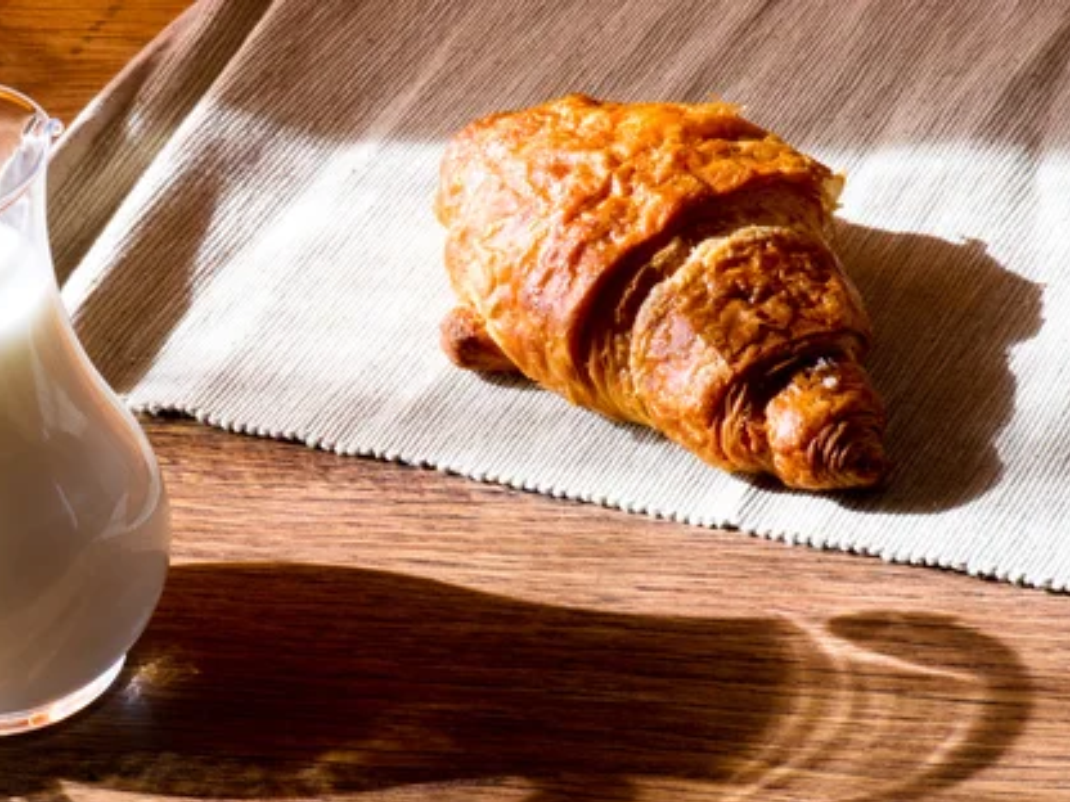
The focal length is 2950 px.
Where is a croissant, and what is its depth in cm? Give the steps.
Position in the image: (662, 281)
Opposite edges: (451, 142), (883, 425)
Span in pixels = sqrt((883 - 451)^2 + (425 - 142)^2) = 516 px
Physical span: about 12.7 cm
Depth = focal length * physical span / span in pixels = 2950 * 12.7 / 516 = 72.6 cm
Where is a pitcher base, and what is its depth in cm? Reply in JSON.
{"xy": [37, 713], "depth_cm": 65.8}
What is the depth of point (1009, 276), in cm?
76.3
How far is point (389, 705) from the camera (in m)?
0.661
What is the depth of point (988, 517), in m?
0.695
